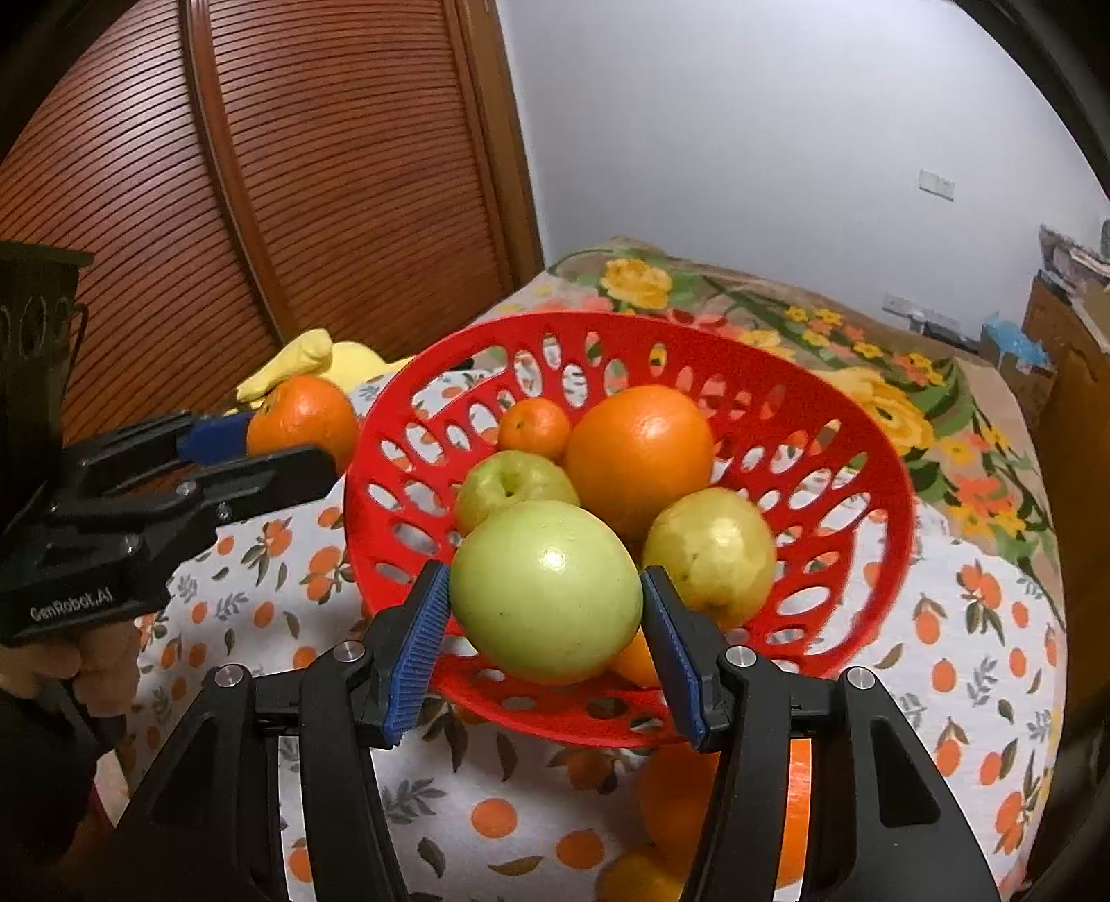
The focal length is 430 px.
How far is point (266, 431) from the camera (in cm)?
12.1
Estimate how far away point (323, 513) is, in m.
0.299
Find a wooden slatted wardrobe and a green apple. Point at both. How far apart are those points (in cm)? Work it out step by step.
Wooden slatted wardrobe: at (313, 174), depth ≈ 62.1 cm
Green apple: at (545, 590), depth ≈ 9.5 cm
Gap in the image plane ≈ 76.0 cm
Depth gap = 62.1 - 9.5 = 52.6 cm
Straight-line distance = √(gap in the image plane² + depth gap²) = √(76.0² + 52.6²) = 92.4 cm
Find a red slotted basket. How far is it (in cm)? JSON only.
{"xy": [868, 445], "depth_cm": 14.5}
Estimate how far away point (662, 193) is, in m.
1.643
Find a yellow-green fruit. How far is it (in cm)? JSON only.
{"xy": [708, 549], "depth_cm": 14.8}
